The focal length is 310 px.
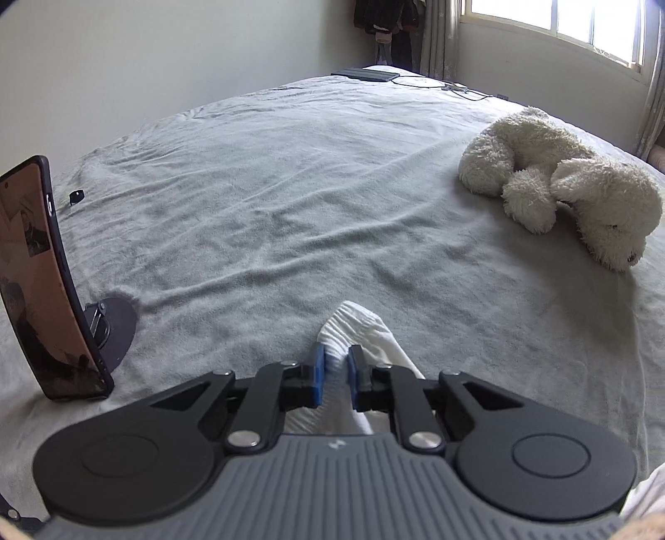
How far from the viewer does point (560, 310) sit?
0.668 feet

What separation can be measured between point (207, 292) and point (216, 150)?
1.093 ft

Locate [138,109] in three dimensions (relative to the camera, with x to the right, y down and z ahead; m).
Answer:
(-0.900, -0.767, 1.056)

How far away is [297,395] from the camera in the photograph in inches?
3.64

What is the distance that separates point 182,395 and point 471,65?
97.15 inches

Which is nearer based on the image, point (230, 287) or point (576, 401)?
point (576, 401)

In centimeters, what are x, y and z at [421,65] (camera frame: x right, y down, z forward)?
(64.3, -154.6, 182.1)

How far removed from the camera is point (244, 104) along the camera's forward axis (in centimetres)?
71.5

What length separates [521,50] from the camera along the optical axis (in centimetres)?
138.4

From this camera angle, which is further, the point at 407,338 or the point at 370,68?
the point at 370,68

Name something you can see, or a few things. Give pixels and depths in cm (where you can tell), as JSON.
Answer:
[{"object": "phone", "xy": [38, 283]}, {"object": "white plush toy", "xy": [561, 187], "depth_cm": 24.1}, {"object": "white garment", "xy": [353, 324], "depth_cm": 17.6}]

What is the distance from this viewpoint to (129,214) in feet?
1.062

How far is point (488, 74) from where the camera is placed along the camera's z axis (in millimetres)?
1658

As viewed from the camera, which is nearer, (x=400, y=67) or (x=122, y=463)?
(x=122, y=463)

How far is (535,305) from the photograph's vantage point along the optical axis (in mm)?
209

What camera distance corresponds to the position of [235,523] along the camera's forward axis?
0.034 meters

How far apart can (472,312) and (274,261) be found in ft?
0.516

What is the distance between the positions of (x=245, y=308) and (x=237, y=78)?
1636 millimetres
